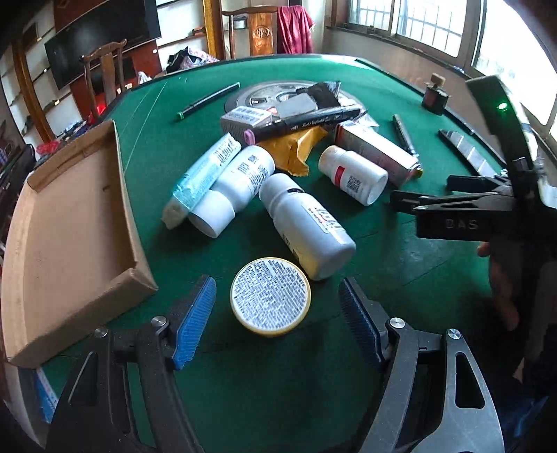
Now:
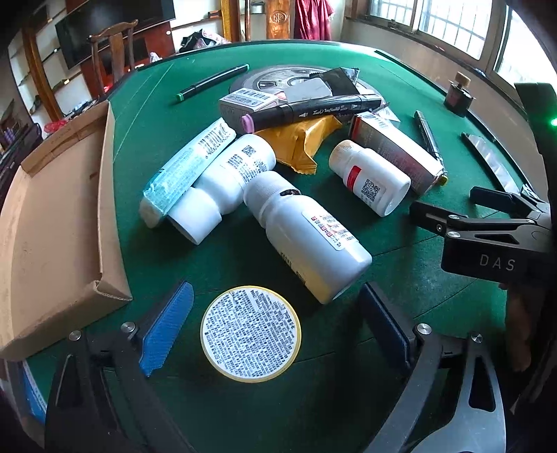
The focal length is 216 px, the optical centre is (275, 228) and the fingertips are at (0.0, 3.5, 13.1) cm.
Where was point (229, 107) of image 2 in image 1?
[230, 123]
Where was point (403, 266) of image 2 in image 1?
[388, 244]
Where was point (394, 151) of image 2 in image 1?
[372, 152]
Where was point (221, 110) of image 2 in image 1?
[223, 126]
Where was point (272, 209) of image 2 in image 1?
[279, 203]
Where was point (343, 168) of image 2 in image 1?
[330, 169]
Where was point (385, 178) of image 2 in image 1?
[364, 173]
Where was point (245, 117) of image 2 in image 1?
[247, 132]
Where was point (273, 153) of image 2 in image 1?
[272, 160]
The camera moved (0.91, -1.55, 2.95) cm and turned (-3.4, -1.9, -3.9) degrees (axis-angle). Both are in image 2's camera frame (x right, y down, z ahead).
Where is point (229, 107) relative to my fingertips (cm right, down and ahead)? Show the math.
Same point in image 1: (230, 123)
Lens distortion: too large to triangulate
Depth by eye ~ 17.4 cm
Right of the camera ~ -4.3 cm
Down from the camera ~ -11.2 cm
Offset = (right, down, depth) - fingertips = (-4.3, -11.2, 17.4) - (0.0, 3.5, 13.1) = (-4.3, -14.7, 4.3) cm
Between the fingers? no
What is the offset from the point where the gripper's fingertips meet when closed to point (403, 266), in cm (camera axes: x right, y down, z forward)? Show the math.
Same point in image 1: (388, 244)
Lens distortion: large, but it has little effect on this depth
Corrected for the turn = (388, 244) rotated by (3.4, 1.9, 3.9) degrees = (396, 239)
Shift in y = 239 - 266 = -27 px
Pixels from centre = 239 - 228 = 11 px
Depth = (focal length * move down - pixels from centre * move ahead) / shift = (216 * (-1.55) - 11 * 2.95) / (-27) = (-334.8 - 32.45) / (-27) = -367.25 / (-27) = 13.6 cm
Right of the camera ~ 9.3 cm
Down from the camera ~ 2.7 cm
Offset = (right, down, depth) - fingertips = (9.3, 2.7, 13.6) - (0.0, 3.5, 13.1) = (9.3, -0.8, 0.5) cm
Between the fingers? no
